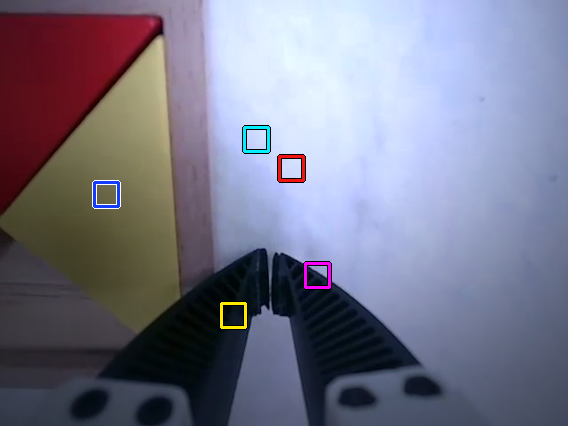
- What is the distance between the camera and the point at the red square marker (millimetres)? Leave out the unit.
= 111
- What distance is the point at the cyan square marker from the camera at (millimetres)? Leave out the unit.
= 108
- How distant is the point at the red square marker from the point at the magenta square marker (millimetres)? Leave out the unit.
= 30
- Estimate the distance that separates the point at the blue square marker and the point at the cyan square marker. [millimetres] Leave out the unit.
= 42
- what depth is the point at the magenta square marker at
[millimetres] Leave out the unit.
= 109
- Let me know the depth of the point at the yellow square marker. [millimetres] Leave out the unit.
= 99
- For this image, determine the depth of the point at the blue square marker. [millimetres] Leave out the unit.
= 105
